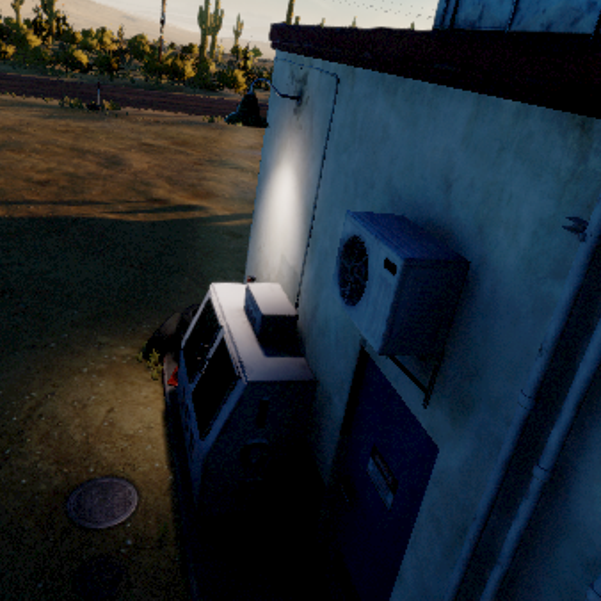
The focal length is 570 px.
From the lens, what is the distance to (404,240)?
119 inches

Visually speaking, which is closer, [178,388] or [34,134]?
[178,388]

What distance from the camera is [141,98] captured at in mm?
30662

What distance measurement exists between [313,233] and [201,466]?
7.58ft

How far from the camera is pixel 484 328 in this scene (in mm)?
2837

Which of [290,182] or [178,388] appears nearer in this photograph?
[290,182]

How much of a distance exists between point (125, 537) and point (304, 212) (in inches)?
133

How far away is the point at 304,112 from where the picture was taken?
5490 mm

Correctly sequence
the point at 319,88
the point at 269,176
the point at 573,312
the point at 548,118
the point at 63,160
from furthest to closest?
the point at 63,160, the point at 269,176, the point at 319,88, the point at 548,118, the point at 573,312

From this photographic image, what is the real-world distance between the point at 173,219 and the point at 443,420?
458 inches

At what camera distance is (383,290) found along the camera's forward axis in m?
2.94

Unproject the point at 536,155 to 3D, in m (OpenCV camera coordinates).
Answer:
(1.03, -0.64, 2.54)

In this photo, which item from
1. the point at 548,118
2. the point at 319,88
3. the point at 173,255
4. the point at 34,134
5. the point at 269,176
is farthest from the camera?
the point at 34,134

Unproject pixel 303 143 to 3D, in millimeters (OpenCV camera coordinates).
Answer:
(19, -1530, 5512)

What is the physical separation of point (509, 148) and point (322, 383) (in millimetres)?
2682

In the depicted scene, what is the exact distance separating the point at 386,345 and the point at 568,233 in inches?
40.0

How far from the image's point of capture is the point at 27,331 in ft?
26.6

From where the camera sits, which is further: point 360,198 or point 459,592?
point 360,198

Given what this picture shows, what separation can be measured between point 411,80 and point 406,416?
2.11 meters

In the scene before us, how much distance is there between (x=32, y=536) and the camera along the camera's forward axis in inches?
194

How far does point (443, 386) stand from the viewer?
3153mm

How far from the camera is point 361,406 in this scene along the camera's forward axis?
4.27m

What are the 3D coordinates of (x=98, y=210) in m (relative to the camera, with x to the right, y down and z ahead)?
(-4.88, -2.17, 13.49)
